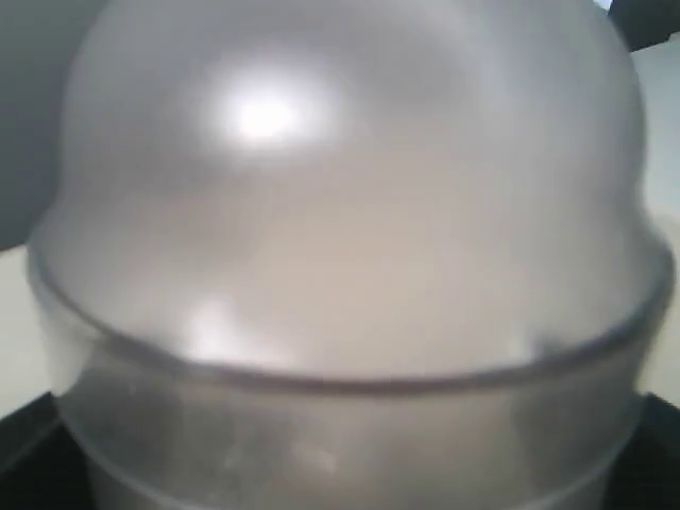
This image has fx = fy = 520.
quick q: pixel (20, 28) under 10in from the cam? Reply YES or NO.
NO.
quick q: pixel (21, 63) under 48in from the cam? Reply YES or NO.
YES.
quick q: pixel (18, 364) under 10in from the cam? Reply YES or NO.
NO.
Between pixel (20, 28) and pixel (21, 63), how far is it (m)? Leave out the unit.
0.045
